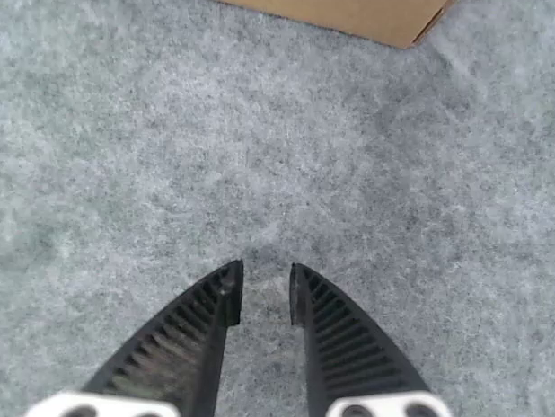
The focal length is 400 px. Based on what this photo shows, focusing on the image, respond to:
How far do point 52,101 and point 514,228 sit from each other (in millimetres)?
175

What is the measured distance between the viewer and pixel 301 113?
0.151 meters

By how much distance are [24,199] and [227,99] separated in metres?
0.075

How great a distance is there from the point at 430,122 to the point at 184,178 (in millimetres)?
96

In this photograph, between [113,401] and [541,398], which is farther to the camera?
[541,398]

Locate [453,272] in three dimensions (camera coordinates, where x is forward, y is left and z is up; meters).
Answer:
(0.149, -0.065, -0.024)

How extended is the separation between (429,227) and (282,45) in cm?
8.9

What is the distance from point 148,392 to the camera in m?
0.078

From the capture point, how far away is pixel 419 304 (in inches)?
5.74

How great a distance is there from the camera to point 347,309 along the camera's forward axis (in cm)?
10.9

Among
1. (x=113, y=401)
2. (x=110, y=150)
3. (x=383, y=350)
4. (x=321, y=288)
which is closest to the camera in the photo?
(x=113, y=401)

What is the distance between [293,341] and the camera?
13.8cm

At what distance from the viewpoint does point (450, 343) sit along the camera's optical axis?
14.5 centimetres

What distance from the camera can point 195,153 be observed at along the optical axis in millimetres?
144

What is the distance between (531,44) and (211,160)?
14.3cm

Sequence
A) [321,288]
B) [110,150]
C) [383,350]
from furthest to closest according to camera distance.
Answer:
[110,150] > [321,288] > [383,350]

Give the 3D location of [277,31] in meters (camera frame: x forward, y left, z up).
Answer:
(0.155, 0.000, 0.067)

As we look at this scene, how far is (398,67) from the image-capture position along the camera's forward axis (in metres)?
0.159

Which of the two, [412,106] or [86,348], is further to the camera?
[412,106]

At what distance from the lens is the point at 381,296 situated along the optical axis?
0.144m

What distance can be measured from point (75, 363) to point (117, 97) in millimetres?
88

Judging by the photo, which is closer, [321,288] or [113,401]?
[113,401]

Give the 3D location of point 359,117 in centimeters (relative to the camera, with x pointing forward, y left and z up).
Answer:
(15.4, -3.1, 3.5)
